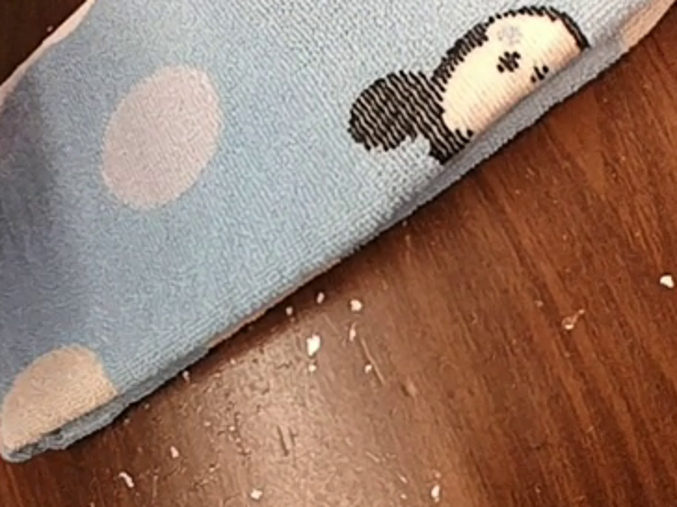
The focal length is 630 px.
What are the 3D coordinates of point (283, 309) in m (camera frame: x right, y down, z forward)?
(-0.015, 0.015, 0.170)

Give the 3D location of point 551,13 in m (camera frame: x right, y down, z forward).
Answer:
(0.049, -0.055, 0.132)

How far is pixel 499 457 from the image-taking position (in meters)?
0.142

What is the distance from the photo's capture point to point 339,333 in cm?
16.3

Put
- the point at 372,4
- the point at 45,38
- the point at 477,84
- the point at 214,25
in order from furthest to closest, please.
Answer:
1. the point at 45,38
2. the point at 214,25
3. the point at 372,4
4. the point at 477,84

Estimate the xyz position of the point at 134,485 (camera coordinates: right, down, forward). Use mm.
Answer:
(-62, 71, 178)

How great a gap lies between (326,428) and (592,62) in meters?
0.113

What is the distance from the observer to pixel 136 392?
0.569 feet

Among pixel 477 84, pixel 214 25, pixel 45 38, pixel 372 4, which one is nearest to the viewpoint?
pixel 477 84

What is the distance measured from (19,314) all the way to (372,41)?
0.140m

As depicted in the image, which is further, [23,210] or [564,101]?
[23,210]

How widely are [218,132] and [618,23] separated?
10.8 cm

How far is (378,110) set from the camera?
149 millimetres

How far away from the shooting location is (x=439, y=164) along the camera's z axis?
142mm

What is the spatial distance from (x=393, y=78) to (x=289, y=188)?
38mm

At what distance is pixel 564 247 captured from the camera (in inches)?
5.74

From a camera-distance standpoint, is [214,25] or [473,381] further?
[214,25]

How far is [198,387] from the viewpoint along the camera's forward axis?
0.175m

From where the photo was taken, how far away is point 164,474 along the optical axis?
0.174 metres

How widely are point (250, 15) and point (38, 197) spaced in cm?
9.4

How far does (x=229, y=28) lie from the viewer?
176mm

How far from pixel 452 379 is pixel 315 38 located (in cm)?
9.5

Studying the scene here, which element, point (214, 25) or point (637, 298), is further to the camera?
point (214, 25)
